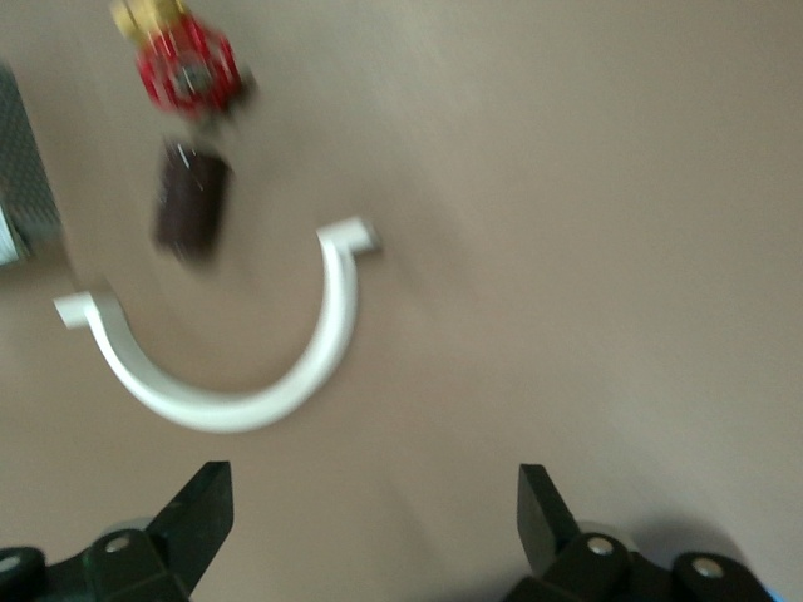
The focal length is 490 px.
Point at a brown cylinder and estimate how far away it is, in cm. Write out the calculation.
Pixel: (190, 207)
Edges: (159, 199), (224, 209)
Span in the image = √((224 - 159)² + (209 - 199)²) = 66 px
Physical span ≈ 3.6 cm
Distance = focal length · physical span / span in the image = 490 · 3.6 / 66 = 26.7 cm
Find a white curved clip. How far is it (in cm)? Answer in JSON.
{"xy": [236, 413], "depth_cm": 28.2}
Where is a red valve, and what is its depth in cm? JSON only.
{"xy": [190, 69], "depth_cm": 25.1}
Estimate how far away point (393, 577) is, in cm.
30.1
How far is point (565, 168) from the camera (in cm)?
26.0
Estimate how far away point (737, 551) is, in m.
0.266
